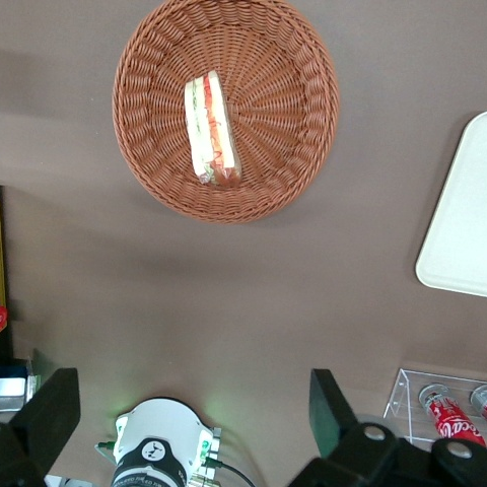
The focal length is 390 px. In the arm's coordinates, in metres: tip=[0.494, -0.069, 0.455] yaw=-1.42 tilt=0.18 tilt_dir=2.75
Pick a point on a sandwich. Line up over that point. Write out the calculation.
Sandwich: at (212, 126)
Where the gripper would land: (243, 191)
Gap right in the picture ≈ -0.034 m
Gap up in the picture ≈ 0.093 m
Picture right, in the arm's axes = (cos(yaw), sin(yaw)) = (cos(-1.42), sin(-1.42)) = (0.150, -0.989)
Picture up, in the arm's axes = (-sin(yaw), cos(yaw)) = (0.989, 0.150)
Move = gap right × picture right + gap up × picture up = -0.034 × (0.150, -0.989) + 0.093 × (0.989, 0.150) = (0.087, 0.048) m
Target = tip + move = (0.494, -0.069) + (0.087, 0.048) = (0.581, -0.021) m
Length of the move = √(0.087² + 0.048²) = 0.099 m
Lined up before the move (within 0.02 m)? 0.099 ≥ 0.02, so no
